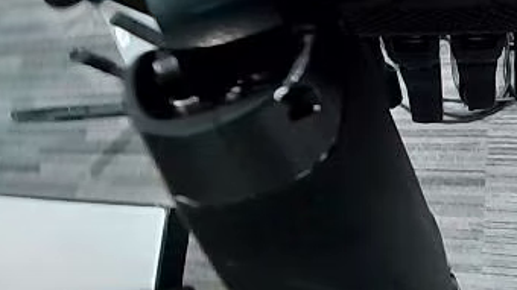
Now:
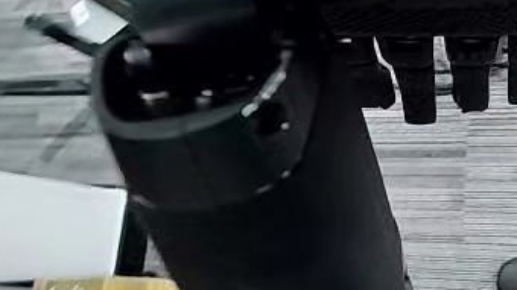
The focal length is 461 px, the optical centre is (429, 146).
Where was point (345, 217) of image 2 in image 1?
on the gripper
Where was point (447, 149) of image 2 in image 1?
[466, 178]
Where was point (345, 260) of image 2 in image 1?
on the gripper
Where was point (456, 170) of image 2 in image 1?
[475, 199]
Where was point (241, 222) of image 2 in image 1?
on the gripper
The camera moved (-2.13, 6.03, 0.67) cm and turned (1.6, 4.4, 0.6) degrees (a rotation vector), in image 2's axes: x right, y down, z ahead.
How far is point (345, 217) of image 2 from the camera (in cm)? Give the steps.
Same point in image 1: it moves with the camera, so can't triangulate
Depth ≈ 7.4 cm
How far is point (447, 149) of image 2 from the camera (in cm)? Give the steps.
Same point in image 1: (466, 178)
Lens distortion: small
With the camera's turn undone = (466, 178) rotated by (-1.6, -4.4, -0.6) degrees = (431, 191)
Shift in y = 191 − 149 = 42 px
Pixels from centre = 191 − 146 = 45 px
Depth = (focal length × move down − pixels from centre × move ahead) / shift = (461 × 6.03 − 45 × 0.67) / 42 = (2779.83 − 30.15) / 42 = 2749.68 / 42 = 65.5 cm
